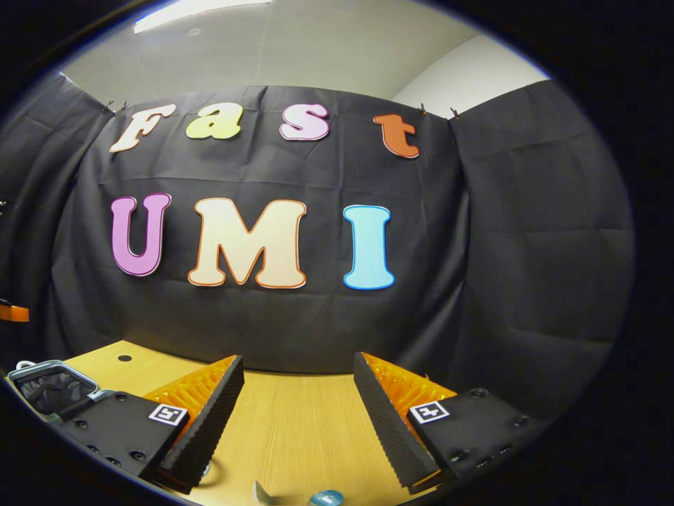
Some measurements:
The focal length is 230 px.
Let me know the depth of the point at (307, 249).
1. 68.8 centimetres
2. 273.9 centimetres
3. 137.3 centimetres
1
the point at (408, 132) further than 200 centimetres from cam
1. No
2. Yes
1
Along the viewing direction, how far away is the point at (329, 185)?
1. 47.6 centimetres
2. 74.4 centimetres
2
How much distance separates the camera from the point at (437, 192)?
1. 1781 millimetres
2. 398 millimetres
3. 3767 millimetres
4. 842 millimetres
4
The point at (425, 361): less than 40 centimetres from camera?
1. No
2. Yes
1
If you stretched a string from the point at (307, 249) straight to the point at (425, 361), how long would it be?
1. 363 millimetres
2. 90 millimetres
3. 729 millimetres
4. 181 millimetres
3
